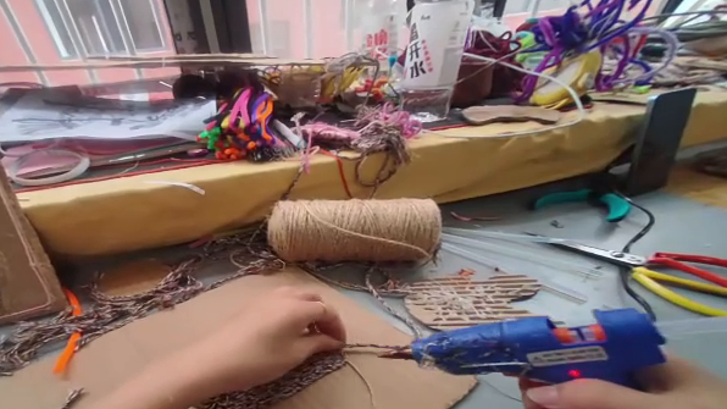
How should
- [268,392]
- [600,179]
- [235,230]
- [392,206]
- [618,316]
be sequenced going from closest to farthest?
1. [618,316]
2. [268,392]
3. [392,206]
4. [235,230]
5. [600,179]

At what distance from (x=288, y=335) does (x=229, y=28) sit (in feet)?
2.939

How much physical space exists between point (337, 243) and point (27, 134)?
37.3cm

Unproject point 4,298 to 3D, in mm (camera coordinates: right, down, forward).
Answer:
(-327, 111, 274)

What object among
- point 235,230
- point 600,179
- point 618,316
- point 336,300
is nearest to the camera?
point 618,316

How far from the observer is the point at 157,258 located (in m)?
0.389

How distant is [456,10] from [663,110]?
0.935 ft

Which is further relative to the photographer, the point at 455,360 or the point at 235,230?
the point at 235,230

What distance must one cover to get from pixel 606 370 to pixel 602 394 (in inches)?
0.57

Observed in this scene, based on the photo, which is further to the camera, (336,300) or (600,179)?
(600,179)

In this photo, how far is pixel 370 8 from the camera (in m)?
0.807

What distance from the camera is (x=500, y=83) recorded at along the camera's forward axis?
70.6 cm

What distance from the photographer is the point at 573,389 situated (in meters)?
0.182

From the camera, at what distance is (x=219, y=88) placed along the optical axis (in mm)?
670

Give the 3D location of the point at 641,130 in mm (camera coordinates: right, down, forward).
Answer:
(312, -105, 581)

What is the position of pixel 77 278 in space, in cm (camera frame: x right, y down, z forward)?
(-30.4, 10.1, 34.4)

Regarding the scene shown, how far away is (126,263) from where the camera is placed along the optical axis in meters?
0.373

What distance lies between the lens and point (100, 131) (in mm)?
408

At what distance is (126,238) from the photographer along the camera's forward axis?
1.184ft

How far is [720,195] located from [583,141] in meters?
0.216

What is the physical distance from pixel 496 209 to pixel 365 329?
0.316 meters

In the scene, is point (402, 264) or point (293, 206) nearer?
point (293, 206)

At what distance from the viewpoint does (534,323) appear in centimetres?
19.7
